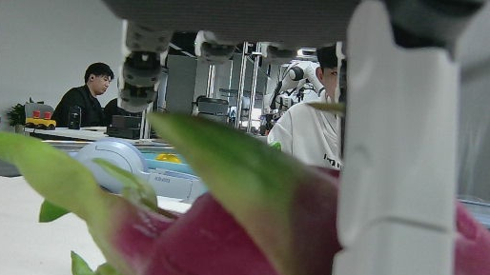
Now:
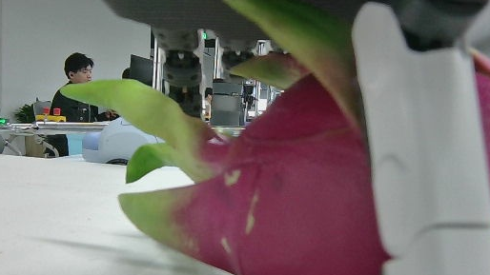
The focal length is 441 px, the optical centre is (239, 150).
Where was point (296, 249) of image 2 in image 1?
out of view
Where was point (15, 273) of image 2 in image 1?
out of view
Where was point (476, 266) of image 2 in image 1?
out of view
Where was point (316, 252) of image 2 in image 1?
out of view
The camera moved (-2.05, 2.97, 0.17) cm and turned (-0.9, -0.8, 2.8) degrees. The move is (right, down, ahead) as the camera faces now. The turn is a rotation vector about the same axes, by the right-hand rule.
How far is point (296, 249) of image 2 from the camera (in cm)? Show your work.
Match in image 1: out of view, so can't triangulate
Depth ≈ 8.3 cm
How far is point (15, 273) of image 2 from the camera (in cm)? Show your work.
Match in image 1: out of view, so can't triangulate
Depth ≈ 19.5 cm
